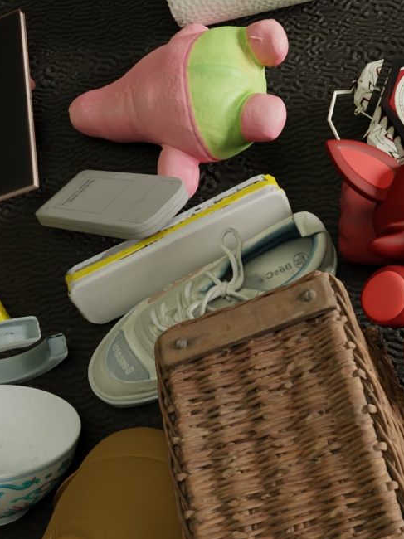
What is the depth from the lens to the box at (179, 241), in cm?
67.5
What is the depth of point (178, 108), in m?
0.673
